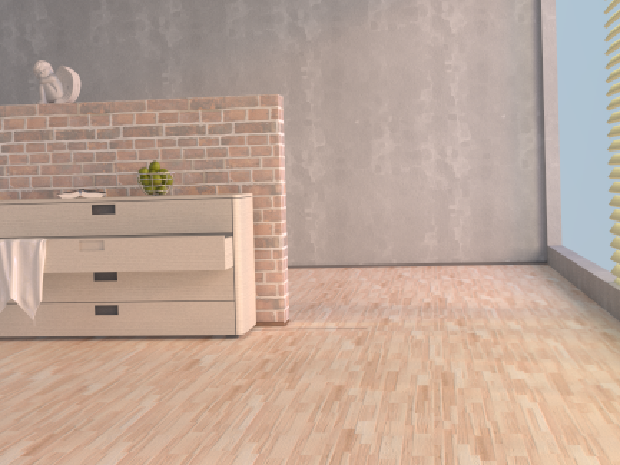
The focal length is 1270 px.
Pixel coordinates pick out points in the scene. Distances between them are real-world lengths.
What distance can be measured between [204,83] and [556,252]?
2864mm

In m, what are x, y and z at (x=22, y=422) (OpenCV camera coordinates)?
(-0.82, 0.54, 3.58)

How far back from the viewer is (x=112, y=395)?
4016 mm

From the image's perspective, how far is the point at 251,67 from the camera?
943 centimetres

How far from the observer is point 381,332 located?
18.0 ft

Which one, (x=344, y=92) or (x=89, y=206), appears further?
(x=344, y=92)

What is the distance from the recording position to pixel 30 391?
4125 millimetres

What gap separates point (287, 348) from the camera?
506cm

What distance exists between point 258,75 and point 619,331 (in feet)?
15.2

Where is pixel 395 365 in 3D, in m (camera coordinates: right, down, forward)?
(0.30, 0.47, 4.55)

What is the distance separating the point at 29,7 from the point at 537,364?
624 cm

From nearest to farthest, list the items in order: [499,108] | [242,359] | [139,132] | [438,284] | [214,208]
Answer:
[242,359], [214,208], [139,132], [438,284], [499,108]

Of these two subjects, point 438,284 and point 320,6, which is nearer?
point 438,284

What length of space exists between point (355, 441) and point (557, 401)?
0.80 metres

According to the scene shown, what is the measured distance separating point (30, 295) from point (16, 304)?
26 cm

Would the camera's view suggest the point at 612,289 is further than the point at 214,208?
Yes

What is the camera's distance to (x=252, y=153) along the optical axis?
19.0 ft

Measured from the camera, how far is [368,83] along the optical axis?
368 inches

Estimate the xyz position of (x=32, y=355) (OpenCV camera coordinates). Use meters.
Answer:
(-1.10, 0.49, 4.99)

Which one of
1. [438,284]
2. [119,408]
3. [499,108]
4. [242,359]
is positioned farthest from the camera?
[499,108]

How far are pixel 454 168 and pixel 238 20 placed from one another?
1.93m

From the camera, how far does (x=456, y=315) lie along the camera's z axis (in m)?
6.10

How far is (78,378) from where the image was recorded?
4.38 metres
